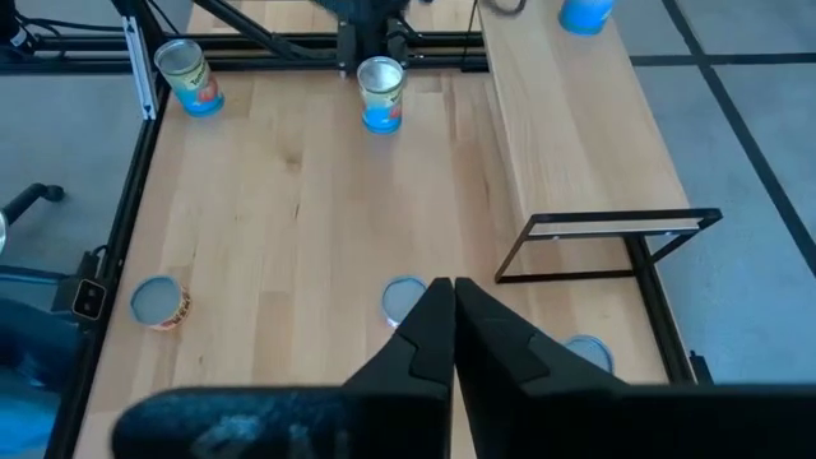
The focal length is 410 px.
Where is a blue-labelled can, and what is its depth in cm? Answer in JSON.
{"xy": [180, 59], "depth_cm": 61.4}
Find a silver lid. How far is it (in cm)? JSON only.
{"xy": [380, 72], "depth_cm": 61.2}
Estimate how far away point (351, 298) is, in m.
0.556
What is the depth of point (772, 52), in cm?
200.3
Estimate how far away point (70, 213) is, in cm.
147.1
